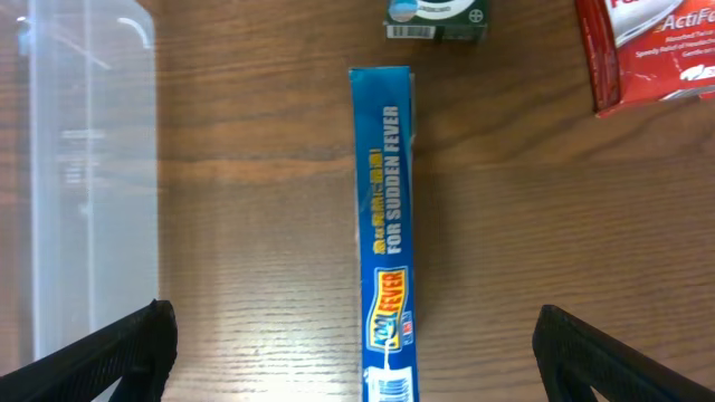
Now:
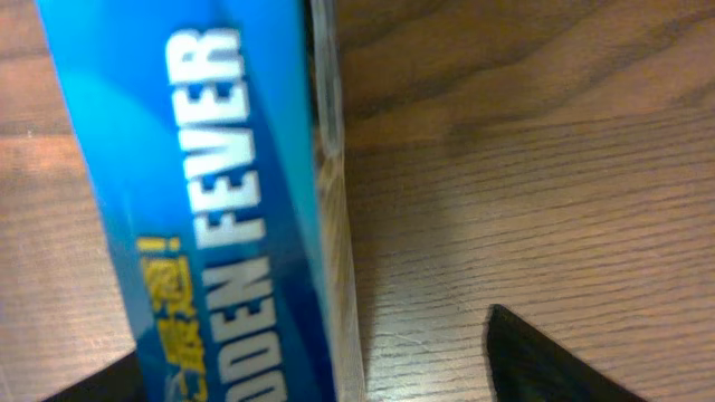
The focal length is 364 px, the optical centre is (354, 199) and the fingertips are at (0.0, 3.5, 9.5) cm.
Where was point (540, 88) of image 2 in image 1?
[501, 148]
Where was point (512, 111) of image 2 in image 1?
[487, 159]
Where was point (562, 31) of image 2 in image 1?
[511, 121]
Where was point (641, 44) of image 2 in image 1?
[553, 129]
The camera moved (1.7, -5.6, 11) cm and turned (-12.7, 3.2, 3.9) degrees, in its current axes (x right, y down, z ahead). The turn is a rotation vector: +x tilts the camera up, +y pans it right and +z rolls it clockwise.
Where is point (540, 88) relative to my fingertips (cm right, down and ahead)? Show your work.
In image 1: (501, 148)
Lens distortion: small
Corrected for the turn = (501, 148) rotated by (12.7, -3.2, -3.9) degrees = (479, 54)
Parallax in x = 479 − 540 = -61 px
Pixels from centre = 479 − 354 = 125 px
Depth = (focal length × move right − pixels from centre × move ahead) / parallax = (364 × 1.7 − 125 × 11) / (-61) = (618.8 − 1375) / (-61) = -756.2 / (-61) = 12.4 cm
Right of the camera = (x − centre x) × depth / focal length = (540 − 354) × 12.4 / 364 = 6.3 cm
Down from the camera = (y − centre y) × depth / focal length = (88 − 199) × 12.4 / 364 = -3.8 cm
From the fingertips = (right, down, depth) − fingertips = (6.3, -3.8, 12.4) − (0.0, 3.5, 9.5) = (6.3, -7.3, 2.9) cm
Between the fingers? no
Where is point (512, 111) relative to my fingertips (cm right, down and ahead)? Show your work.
In image 1: (487, 159)
Lens distortion: small
Corrected for the turn = (487, 159) rotated by (12.7, -3.2, -3.9) degrees = (465, 67)
Parallax in x = 465 − 512 = -47 px
Pixels from centre = 465 − 354 = 111 px
Depth = (focal length × move right − pixels from centre × move ahead) / parallax = (364 × 1.7 − 111 × 11) / (-47) = (618.8 − 1221) / (-47) = -602.2 / (-47) = 12.8 cm
Right of the camera = (x − centre x) × depth / focal length = (512 − 354) × 12.8 / 364 = 5.6 cm
Down from the camera = (y − centre y) × depth / focal length = (111 − 199) × 12.8 / 364 = -3.1 cm
From the fingertips = (right, down, depth) − fingertips = (5.6, -3.1, 12.8) − (0.0, 3.5, 9.5) = (5.6, -6.6, 3.3) cm
Between the fingers? no
